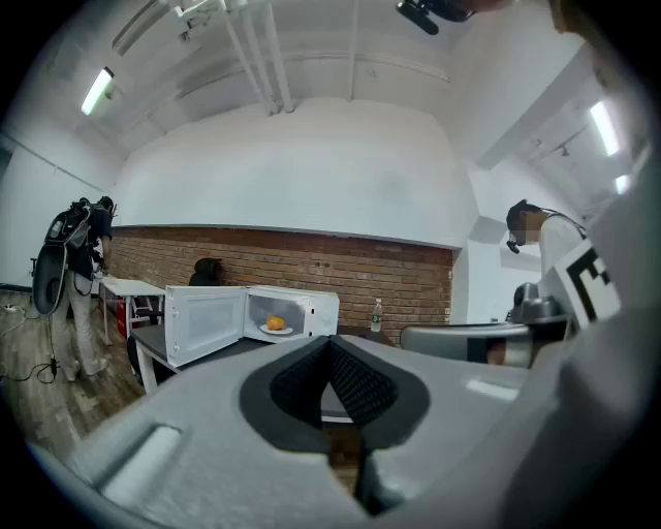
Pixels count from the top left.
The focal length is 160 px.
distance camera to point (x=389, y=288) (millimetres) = 1146
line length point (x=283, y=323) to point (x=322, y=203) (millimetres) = 844
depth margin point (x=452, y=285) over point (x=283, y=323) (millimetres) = 422
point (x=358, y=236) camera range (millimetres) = 1108
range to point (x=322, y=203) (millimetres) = 1093
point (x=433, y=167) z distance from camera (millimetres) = 1128
